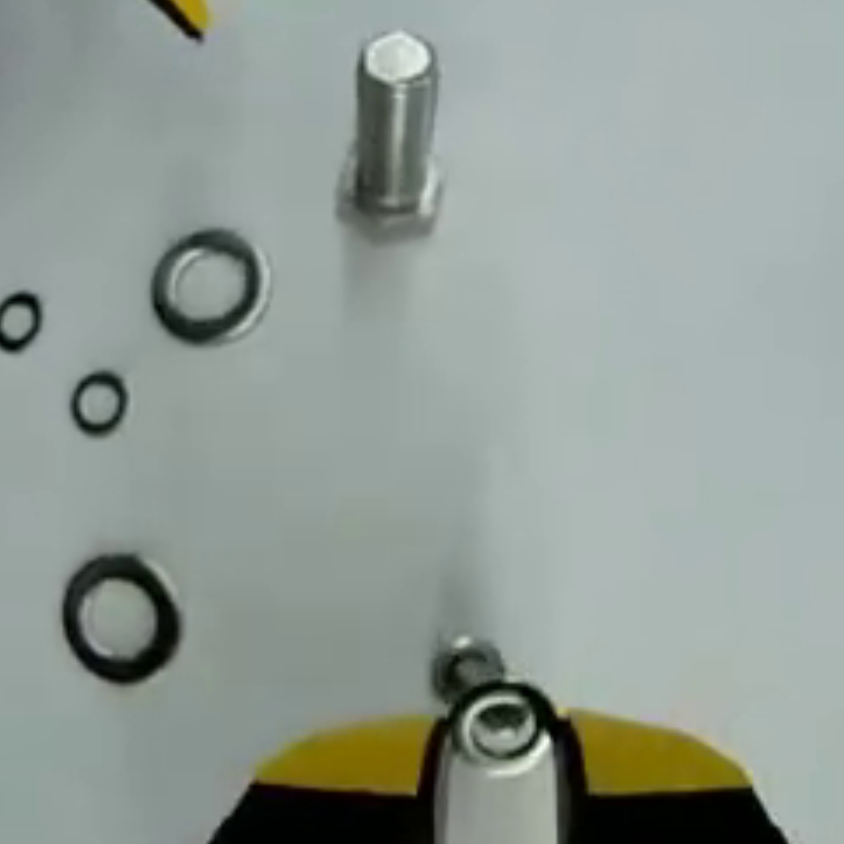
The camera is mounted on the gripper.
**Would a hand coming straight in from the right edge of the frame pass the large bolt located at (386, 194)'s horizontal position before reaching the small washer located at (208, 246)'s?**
yes

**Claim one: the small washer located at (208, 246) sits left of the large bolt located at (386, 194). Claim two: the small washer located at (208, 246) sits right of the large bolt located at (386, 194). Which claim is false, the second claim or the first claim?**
the second claim

